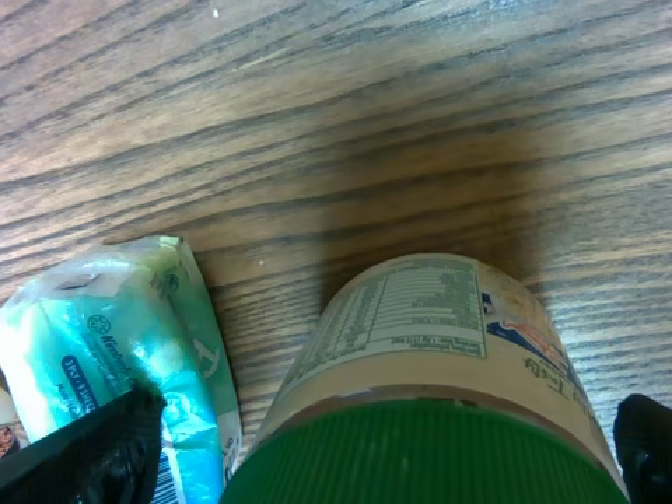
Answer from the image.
A speaker who always confuses left and right asks for 'the left one' of the green packet at (105, 326) and the green-lidded jar in this picture. Which do they actually want, the green-lidded jar or the green packet at (105, 326)? the green-lidded jar
If a ripple spread out evenly in all directions from the camera, which object would it pass first, the green packet at (105, 326) or the green-lidded jar? the green-lidded jar
When the green packet at (105, 326) is spotted before the green-lidded jar during a straight side-to-side glance across the photo, toward which side, right or left, is the glance moving? right
